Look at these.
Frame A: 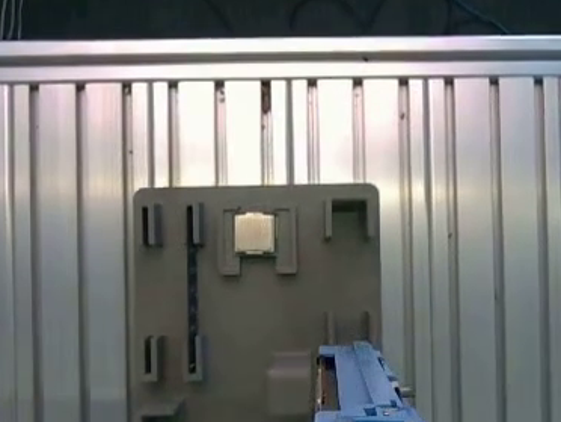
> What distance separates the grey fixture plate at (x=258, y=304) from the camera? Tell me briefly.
Maybe 50.4 cm.
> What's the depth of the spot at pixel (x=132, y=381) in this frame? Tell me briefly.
Approximately 51.3 cm.
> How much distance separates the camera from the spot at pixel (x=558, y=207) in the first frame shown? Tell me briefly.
Somewhere near 50.7 cm.
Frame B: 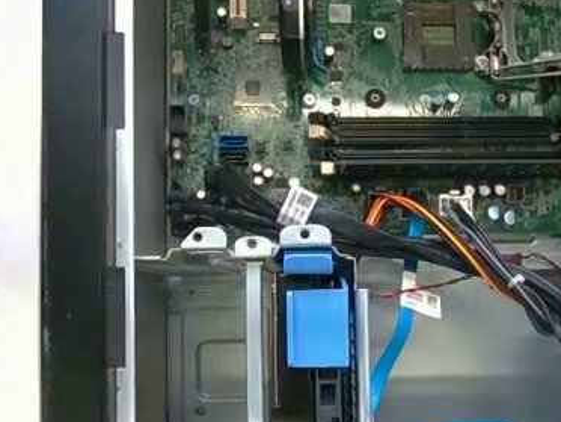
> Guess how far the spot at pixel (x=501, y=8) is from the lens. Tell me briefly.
35.6 cm, roughly.
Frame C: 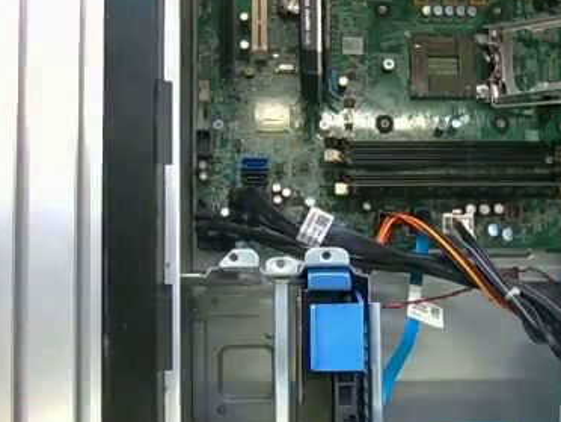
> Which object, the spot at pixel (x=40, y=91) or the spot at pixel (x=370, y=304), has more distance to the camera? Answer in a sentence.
I think the spot at pixel (x=40, y=91).
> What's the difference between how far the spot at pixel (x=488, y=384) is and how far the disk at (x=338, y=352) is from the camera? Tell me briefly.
Looks like 14.5 cm.
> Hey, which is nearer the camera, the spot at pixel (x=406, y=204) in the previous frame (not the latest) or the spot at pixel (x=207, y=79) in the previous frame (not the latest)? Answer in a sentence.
It's the spot at pixel (x=406, y=204) in the previous frame (not the latest).
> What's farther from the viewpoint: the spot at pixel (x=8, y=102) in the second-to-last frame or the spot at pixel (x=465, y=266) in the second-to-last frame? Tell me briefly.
Farther: the spot at pixel (x=8, y=102) in the second-to-last frame
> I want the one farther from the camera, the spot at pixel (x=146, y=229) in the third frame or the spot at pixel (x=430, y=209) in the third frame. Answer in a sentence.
The spot at pixel (x=430, y=209) in the third frame is the more distant one.
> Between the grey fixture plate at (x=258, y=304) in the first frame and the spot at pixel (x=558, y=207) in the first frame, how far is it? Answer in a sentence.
That's roughly 27.4 cm.
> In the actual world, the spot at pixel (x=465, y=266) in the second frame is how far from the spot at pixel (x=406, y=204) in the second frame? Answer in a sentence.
My estimate is 4.4 cm.
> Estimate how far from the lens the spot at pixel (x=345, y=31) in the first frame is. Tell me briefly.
Roughly 140.7 cm from the viewpoint.
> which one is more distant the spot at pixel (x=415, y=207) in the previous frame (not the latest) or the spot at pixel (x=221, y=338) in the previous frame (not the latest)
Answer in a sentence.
The spot at pixel (x=221, y=338) in the previous frame (not the latest) is further.
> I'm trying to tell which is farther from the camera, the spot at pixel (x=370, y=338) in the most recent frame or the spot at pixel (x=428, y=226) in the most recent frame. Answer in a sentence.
That's the spot at pixel (x=428, y=226) in the most recent frame.
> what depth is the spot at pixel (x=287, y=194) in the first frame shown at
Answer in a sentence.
It's about 51.3 cm away.
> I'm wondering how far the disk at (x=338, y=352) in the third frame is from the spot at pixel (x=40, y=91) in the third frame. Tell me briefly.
29.2 cm or so.
